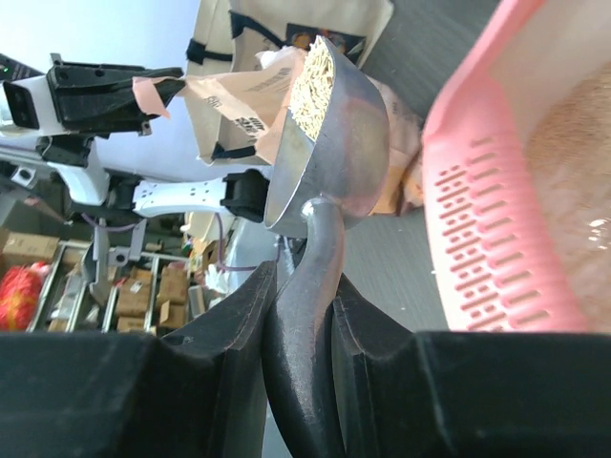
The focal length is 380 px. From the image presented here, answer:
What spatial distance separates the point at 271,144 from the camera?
1.123ft

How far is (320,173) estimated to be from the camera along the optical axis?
0.15 m

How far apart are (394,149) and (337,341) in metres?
0.32

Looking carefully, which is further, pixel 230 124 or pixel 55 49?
pixel 55 49

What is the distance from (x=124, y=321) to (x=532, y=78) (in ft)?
13.55

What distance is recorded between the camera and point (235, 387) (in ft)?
0.23

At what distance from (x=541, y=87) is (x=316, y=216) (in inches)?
9.22

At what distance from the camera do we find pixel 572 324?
0.19 m

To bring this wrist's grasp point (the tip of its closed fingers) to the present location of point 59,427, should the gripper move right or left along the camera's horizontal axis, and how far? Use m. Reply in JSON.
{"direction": "left", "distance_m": 0.017}

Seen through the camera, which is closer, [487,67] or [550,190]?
[487,67]

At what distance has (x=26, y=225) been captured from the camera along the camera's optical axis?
3889 millimetres

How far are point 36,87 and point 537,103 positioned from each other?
45.7 cm

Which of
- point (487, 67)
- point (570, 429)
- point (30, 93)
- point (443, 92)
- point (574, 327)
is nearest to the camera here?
point (570, 429)

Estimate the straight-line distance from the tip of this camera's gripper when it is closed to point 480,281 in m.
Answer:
0.14

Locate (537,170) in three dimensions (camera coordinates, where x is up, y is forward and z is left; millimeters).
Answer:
(48, 303, -188)

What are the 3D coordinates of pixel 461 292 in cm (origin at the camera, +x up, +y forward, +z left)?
(-4.1, 23.7, -9.8)

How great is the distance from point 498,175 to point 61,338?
25.5 cm

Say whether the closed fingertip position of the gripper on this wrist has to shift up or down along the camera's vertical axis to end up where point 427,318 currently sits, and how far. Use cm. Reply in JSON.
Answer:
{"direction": "down", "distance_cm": 7.7}

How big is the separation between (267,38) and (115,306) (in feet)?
12.85

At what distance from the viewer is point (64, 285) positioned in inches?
147.74

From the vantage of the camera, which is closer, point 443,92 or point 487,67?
point 487,67

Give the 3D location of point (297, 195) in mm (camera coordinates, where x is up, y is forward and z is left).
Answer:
(13, 150, 4)

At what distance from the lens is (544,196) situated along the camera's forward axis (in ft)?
0.97

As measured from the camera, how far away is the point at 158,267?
426.3 centimetres

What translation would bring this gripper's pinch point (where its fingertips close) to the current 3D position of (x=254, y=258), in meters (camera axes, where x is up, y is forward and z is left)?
(-0.061, 0.848, 0.137)

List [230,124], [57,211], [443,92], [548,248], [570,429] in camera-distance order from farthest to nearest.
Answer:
[57,211] > [230,124] > [443,92] > [548,248] > [570,429]

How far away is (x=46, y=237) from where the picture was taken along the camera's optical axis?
3899 millimetres
